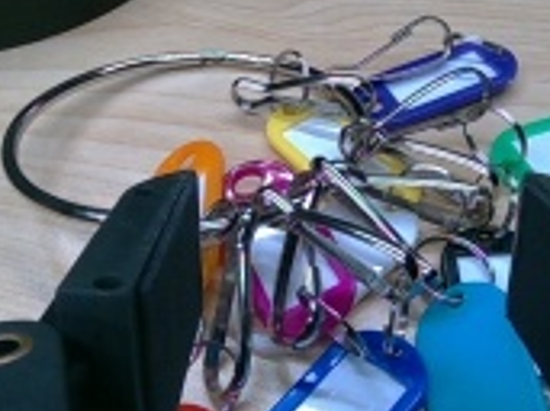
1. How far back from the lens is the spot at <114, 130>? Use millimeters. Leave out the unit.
194
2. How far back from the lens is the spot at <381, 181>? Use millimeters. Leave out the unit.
154
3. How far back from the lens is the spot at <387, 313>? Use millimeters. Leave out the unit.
145
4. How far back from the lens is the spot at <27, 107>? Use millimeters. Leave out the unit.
191
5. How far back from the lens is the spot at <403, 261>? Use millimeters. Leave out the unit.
129
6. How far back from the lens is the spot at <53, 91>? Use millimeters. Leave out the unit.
196
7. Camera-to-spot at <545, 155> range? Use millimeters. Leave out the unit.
169
